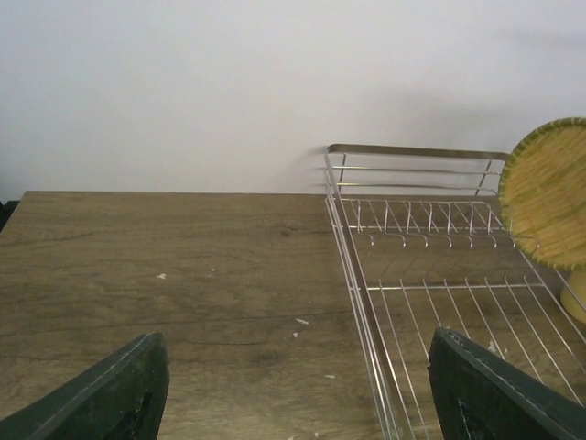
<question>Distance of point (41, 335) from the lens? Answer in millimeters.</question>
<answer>Point (41, 335) sits about 374 mm away.</answer>
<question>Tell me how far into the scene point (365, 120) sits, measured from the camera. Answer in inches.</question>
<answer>I'd say 20.2 in.</answer>
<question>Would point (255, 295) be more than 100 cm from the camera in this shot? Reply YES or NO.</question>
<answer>NO</answer>
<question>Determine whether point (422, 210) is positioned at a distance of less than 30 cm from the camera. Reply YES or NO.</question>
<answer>NO</answer>
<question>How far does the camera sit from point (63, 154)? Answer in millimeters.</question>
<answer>The camera is 491 mm from point (63, 154).</answer>
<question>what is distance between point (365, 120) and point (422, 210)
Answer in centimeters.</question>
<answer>roughly 19.2 cm</answer>
